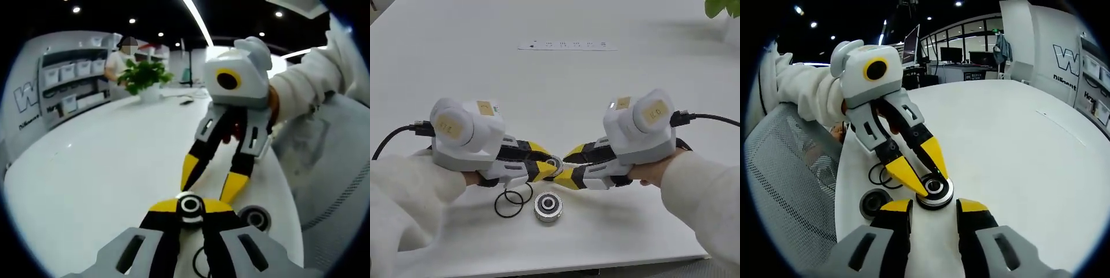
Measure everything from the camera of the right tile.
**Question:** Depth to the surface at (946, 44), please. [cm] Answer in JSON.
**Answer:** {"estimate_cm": 348.9}

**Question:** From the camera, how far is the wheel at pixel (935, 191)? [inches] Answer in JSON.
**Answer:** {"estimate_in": 4.8}

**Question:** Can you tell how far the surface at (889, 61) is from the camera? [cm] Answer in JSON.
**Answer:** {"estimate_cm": 9.1}

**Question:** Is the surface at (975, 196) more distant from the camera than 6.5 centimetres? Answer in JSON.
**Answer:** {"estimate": true}

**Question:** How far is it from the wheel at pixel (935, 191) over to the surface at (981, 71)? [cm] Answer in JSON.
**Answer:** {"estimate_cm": 225.6}

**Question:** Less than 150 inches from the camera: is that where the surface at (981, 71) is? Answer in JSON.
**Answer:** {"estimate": true}

